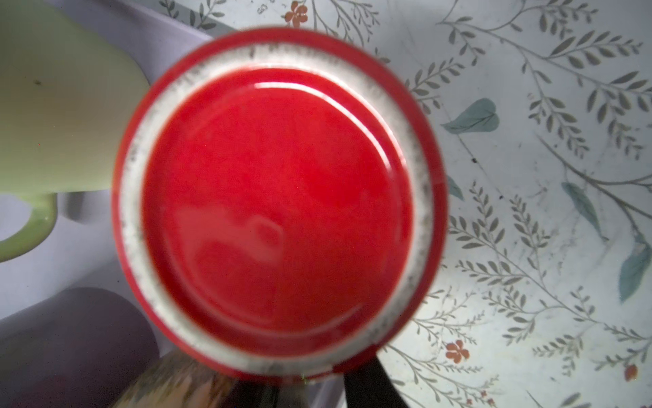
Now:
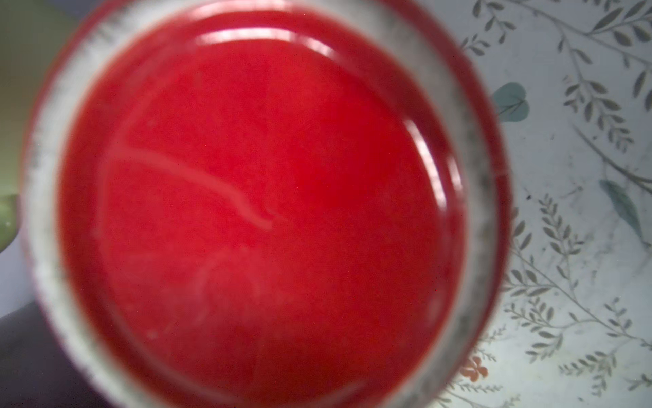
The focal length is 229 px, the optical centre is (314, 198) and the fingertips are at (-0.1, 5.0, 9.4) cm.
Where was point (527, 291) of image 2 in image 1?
[502, 280]
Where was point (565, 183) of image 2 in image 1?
[532, 184]
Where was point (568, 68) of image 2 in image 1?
[531, 86]
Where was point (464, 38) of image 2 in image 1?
[442, 61]
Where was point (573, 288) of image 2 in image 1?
[542, 277]
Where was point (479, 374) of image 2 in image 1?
[462, 356]
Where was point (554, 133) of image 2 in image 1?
[521, 142]
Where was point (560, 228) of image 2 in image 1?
[529, 225]
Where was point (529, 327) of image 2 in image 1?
[504, 312]
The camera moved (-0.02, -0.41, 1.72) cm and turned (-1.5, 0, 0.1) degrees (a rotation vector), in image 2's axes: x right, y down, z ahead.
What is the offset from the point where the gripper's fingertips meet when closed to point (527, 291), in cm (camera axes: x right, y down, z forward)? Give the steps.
In image 1: (502, 280)
Lens distortion: small
Corrected for the turn = (502, 280) rotated by (1.5, 0, -0.1) degrees = (500, 273)
Shift in x = 500 - 527 = -27 px
Pixels from centre = 500 - 314 = 186 px
Depth = (focal length * move right - pixels from centre * move ahead) / shift = (229 * (-0.02) - 186 * 1.72) / (-27) = (-4.58 - 319.92) / (-27) = -324.5 / (-27) = 12.0 cm
Right of the camera ~ 11.3 cm
Down from the camera ~ 4.6 cm
From the fingertips = (right, down, depth) - fingertips = (11.3, 4.6, 12.0) - (-0.1, 5.0, 9.4) = (11.4, -0.4, 2.6) cm
Between the fingers? no
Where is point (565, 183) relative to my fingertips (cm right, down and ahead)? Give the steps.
In image 1: (532, 184)
Lens distortion: small
Corrected for the turn = (532, 184) rotated by (1.5, 0, -0.1) degrees = (532, 178)
Shift in x = 532 - 565 = -33 px
Pixels from centre = 532 - 314 = 218 px
Depth = (focal length * move right - pixels from centre * move ahead) / shift = (229 * (-0.02) - 218 * 1.72) / (-33) = (-4.58 - 374.96) / (-33) = -379.54 / (-33) = 11.5 cm
Right of the camera = (x - centre x) * depth / focal length = (565 - 314) * 11.5 / 229 = 12.6 cm
Down from the camera = (y - centre y) * depth / focal length = (183 - 198) * 11.5 / 229 = -0.8 cm
From the fingertips = (right, down, depth) - fingertips = (12.6, -0.8, 11.5) - (-0.1, 5.0, 9.4) = (12.7, -5.8, 2.1) cm
Between the fingers? no
